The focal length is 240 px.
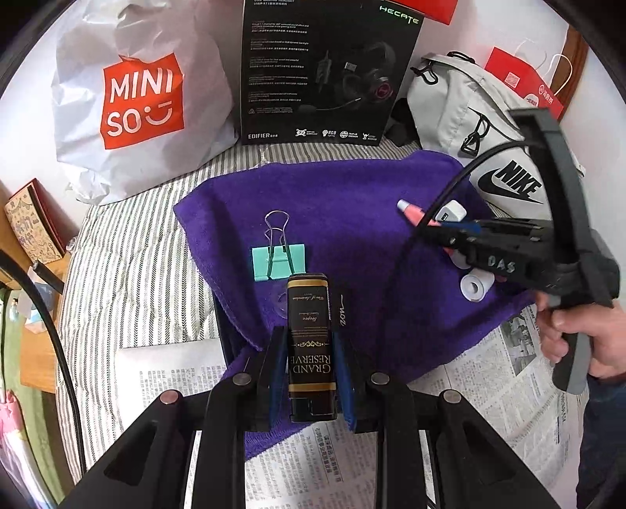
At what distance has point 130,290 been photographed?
0.18m

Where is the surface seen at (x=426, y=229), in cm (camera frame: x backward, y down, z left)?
(-19.8, -3.9, -10.7)

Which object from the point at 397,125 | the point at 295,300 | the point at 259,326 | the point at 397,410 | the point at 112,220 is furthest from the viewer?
the point at 397,125

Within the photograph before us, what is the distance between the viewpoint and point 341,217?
0.23 meters

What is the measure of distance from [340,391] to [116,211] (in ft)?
0.99

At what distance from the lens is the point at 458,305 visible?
202 millimetres

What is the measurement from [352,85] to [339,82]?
0.060 ft

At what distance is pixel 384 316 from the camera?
18.9cm

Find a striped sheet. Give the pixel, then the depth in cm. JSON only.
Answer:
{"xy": [129, 266], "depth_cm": 18.6}

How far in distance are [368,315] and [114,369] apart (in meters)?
0.22

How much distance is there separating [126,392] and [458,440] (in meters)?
0.21

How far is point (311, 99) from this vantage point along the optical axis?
24.6 centimetres

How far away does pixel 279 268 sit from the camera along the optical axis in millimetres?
188

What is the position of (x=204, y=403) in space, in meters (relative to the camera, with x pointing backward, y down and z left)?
(-0.070, 0.046, 0.037)

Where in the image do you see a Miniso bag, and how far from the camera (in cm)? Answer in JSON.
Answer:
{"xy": [137, 106], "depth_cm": 12.8}

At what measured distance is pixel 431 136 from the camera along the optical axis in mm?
294

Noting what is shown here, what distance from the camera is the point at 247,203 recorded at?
21.3 cm

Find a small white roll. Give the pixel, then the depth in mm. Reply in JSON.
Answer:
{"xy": [475, 286], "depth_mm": 193}

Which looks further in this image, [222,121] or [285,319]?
[222,121]

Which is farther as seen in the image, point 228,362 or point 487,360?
point 487,360

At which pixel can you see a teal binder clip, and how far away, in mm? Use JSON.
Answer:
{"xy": [279, 260], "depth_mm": 187}

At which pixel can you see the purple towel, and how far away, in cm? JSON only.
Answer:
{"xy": [352, 219], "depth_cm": 23.6}

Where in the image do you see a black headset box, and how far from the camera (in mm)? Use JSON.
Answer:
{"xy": [325, 71], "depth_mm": 212}
